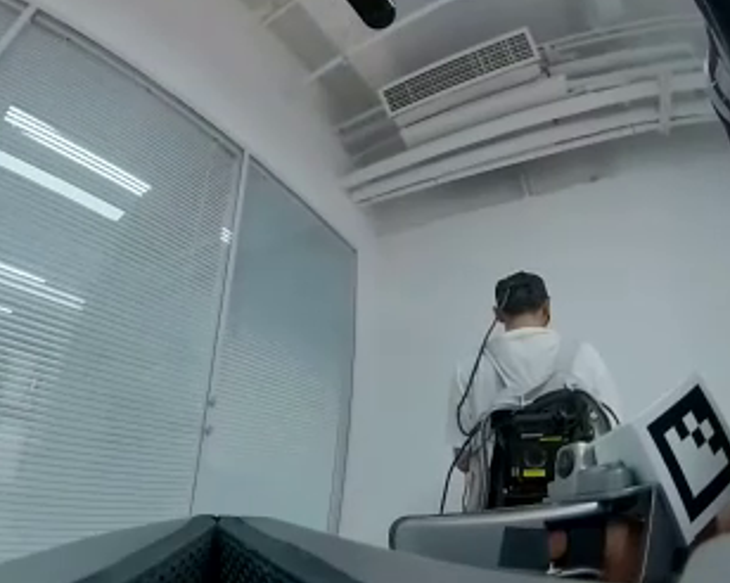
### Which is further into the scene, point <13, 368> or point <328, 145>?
Point <328, 145>.

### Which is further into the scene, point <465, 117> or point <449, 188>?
Point <449, 188>.

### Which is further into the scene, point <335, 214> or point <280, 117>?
Point <335, 214>.

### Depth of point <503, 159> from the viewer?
2.46 metres.

